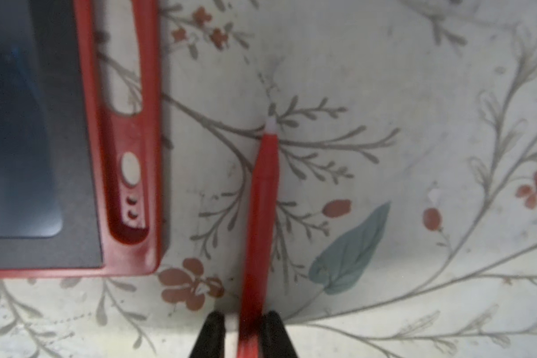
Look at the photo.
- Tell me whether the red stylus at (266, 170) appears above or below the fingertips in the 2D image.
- above
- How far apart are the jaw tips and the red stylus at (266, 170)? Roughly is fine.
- 5cm
